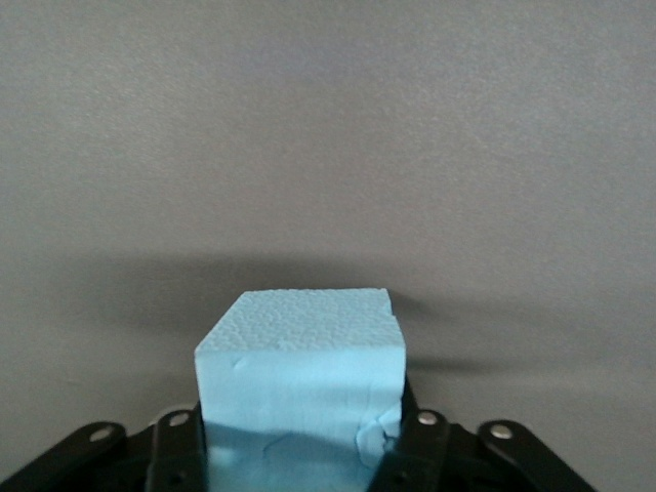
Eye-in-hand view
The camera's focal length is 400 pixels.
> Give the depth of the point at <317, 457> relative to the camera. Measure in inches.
4.2 in
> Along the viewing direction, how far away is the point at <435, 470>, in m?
0.087 m
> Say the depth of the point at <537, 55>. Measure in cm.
14.5 cm
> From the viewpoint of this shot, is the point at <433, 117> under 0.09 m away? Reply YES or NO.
NO
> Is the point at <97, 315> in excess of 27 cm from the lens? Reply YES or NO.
NO
